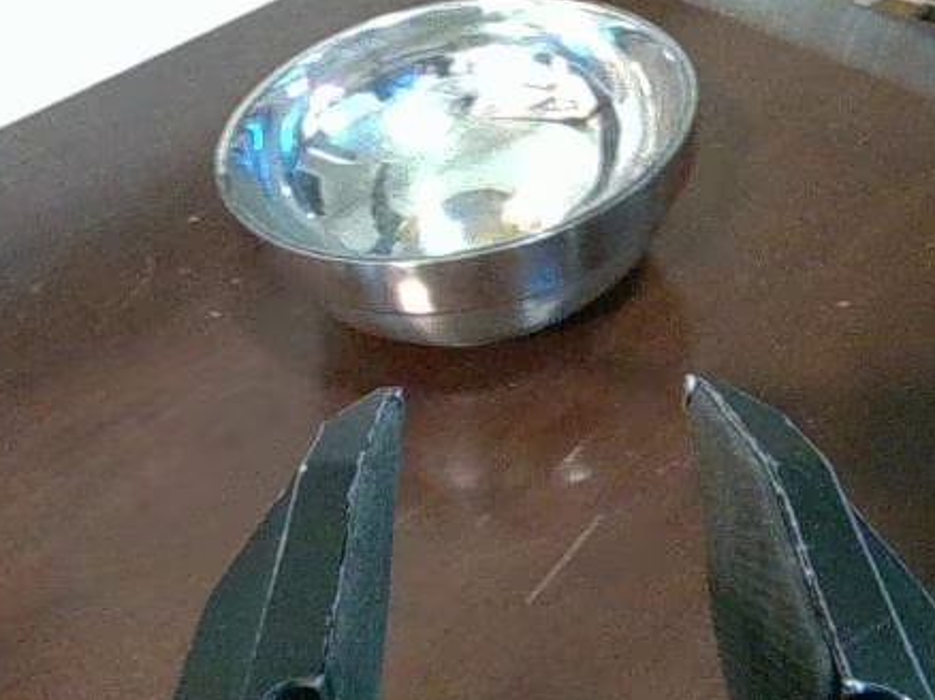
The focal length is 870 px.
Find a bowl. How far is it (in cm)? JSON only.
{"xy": [462, 152], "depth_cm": 33.9}
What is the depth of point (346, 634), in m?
0.07
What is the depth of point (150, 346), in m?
0.33
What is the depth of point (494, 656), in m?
0.22
